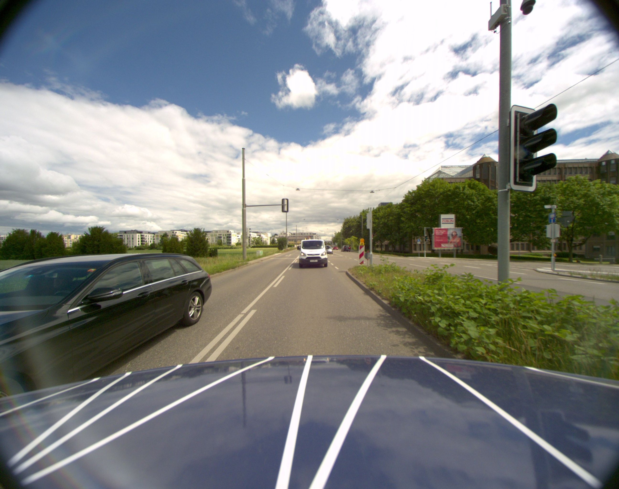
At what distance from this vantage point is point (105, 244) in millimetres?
33581

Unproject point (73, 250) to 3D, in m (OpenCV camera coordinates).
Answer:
(-35.87, 0.54, 32.91)

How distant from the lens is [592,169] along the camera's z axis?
53220 mm

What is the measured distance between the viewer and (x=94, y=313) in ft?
7.73

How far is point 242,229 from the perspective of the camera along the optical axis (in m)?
20.4

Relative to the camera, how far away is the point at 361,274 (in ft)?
30.8

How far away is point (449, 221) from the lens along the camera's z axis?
1302 inches

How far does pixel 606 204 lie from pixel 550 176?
3734 centimetres

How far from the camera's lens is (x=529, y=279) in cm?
993

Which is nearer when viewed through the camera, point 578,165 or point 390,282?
point 390,282

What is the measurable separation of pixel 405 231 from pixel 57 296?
46.4m

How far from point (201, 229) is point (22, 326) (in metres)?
34.4

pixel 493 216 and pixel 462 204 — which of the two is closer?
pixel 493 216

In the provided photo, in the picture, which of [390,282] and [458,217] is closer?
[390,282]

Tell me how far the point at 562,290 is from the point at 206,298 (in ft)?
37.3

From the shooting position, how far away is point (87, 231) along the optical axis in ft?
111

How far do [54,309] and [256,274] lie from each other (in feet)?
32.5

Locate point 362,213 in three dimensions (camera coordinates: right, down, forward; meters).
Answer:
(15.24, -9.76, 63.39)

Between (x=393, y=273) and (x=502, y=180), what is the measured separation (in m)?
5.44

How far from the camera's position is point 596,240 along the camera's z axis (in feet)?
133

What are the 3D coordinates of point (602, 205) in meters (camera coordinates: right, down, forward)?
(36.26, -5.12, 27.00)

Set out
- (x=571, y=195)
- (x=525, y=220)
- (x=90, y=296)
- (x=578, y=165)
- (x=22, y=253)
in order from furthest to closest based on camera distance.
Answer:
(x=578, y=165) → (x=22, y=253) → (x=571, y=195) → (x=525, y=220) → (x=90, y=296)

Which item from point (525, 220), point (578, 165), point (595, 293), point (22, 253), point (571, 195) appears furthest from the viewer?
point (578, 165)
